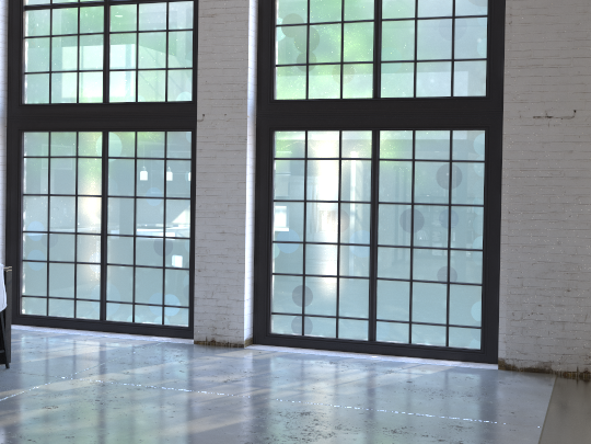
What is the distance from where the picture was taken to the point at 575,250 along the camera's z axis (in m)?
8.83

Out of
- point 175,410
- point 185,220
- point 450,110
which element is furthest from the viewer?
point 185,220

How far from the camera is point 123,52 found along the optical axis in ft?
34.3

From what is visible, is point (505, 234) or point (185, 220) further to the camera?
point (185, 220)

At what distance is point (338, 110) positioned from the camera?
9685 millimetres

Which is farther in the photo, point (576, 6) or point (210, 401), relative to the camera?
point (576, 6)

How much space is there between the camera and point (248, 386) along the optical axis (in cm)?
800

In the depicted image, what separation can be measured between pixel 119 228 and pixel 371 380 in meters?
3.59

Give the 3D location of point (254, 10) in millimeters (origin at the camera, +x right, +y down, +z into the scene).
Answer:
(-416, -2145, 9798)

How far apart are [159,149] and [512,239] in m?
3.80

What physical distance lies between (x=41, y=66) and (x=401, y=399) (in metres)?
5.73

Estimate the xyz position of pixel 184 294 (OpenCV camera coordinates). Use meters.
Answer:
(-1.19, 0.77, 10.33)

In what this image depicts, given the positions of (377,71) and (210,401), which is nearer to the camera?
(210,401)

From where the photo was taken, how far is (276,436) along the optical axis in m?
6.46

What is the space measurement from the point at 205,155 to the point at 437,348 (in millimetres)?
2978

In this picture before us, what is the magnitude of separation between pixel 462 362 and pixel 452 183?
170cm

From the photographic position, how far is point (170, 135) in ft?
33.8

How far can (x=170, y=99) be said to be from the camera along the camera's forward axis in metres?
10.3

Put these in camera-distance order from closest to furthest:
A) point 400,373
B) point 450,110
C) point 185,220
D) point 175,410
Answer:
point 175,410, point 400,373, point 450,110, point 185,220

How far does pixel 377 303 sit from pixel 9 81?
15.9ft

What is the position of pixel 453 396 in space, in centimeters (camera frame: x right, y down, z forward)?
(125, 138, 787)

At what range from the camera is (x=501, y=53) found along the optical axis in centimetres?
920

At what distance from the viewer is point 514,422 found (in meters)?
7.08
